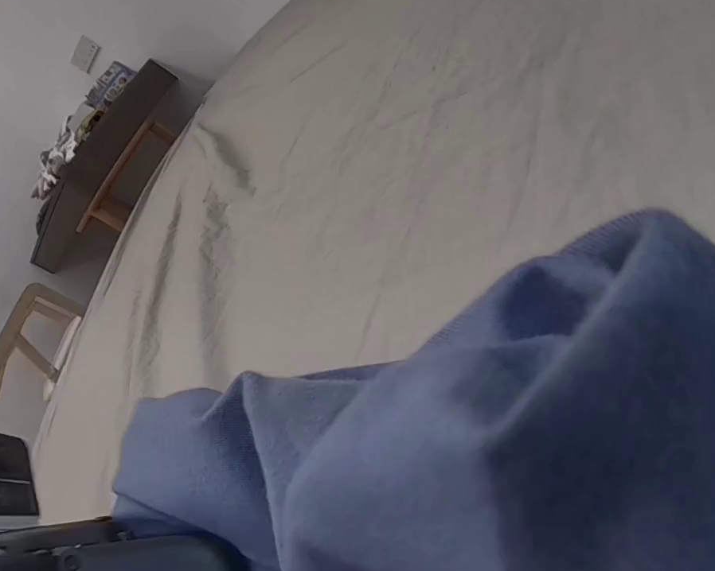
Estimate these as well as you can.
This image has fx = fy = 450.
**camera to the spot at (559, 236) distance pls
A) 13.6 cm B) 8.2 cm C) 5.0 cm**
A

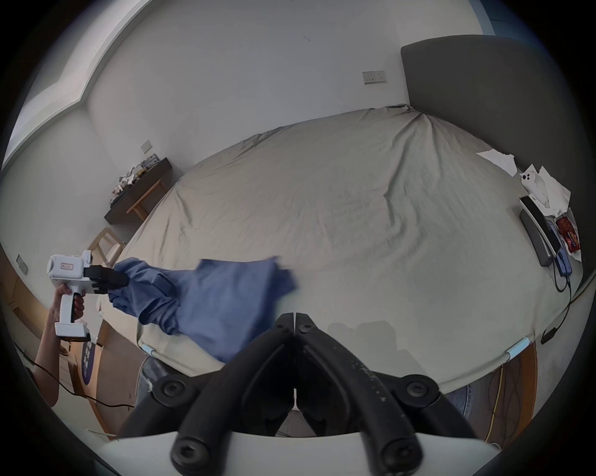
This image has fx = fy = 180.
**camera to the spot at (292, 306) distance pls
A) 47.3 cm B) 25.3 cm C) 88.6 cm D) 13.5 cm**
B

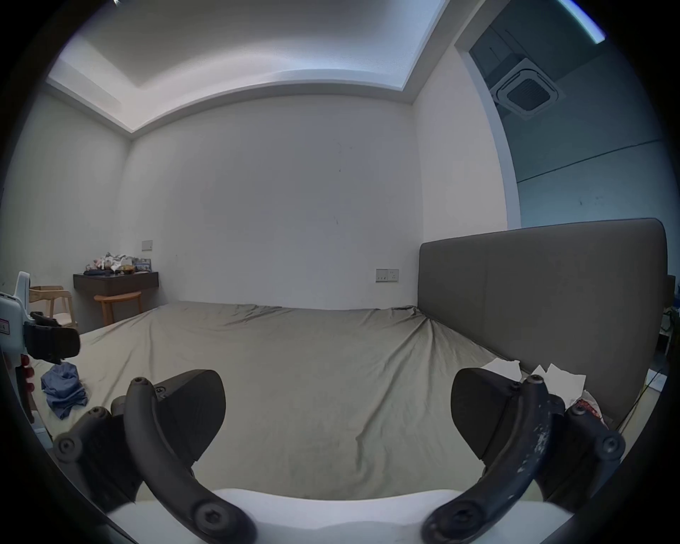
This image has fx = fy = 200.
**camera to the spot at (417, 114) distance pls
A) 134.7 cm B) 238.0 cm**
A

